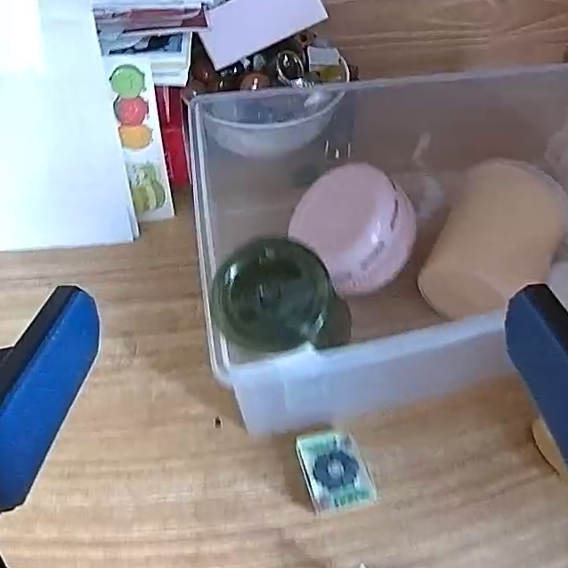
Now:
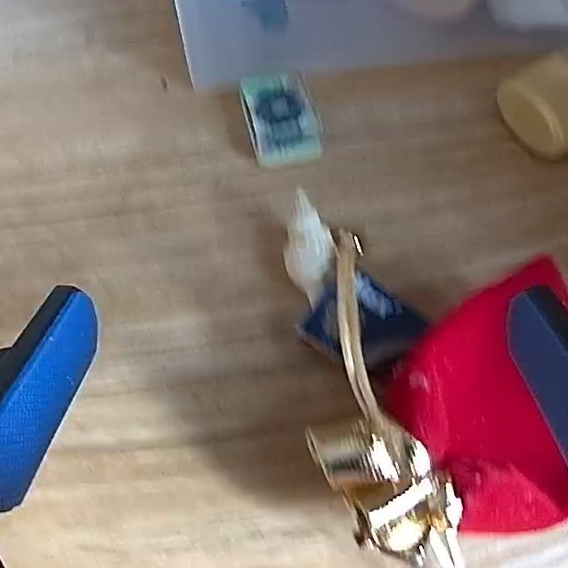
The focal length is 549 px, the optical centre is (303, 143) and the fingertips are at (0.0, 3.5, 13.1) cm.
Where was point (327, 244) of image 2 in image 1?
out of view
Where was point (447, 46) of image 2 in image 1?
[487, 366]
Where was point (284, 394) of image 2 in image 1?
out of view
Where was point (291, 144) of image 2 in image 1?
[348, 502]
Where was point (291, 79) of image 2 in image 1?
[344, 435]
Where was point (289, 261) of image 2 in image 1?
out of view
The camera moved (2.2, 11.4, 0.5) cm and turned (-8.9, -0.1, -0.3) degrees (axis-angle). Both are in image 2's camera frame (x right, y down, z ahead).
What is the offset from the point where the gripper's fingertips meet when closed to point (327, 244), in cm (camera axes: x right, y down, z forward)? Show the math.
In image 1: out of view, so can't triangulate
Depth by eye ≈ 16.4 cm
Right of the camera = (x - centre x) * depth / focal length = (327 - 303) * 16.4 / 549 = 0.7 cm
Down from the camera = (y - centre y) * depth / focal length = (244 - 143) * 16.4 / 549 = 3.0 cm
From the fingertips = (right, down, depth) - fingertips = (0.7, 3.0, 16.4) - (0.0, 3.5, 13.1) = (0.7, -0.5, 3.3) cm
Would the fingertips close on that exact spot? no
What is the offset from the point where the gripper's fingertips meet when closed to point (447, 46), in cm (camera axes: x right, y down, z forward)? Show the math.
In image 1: (487, 366)
Lens distortion: too large to triangulate
Depth by eye ≈ 23.8 cm
Right of the camera ≈ 6.5 cm
Down from the camera ≈ -4.3 cm
From the fingertips = (right, down, depth) - fingertips = (6.5, -4.3, 23.8) - (0.0, 3.5, 13.1) = (6.5, -7.8, 10.7) cm
Would the fingertips close on that exact spot? no
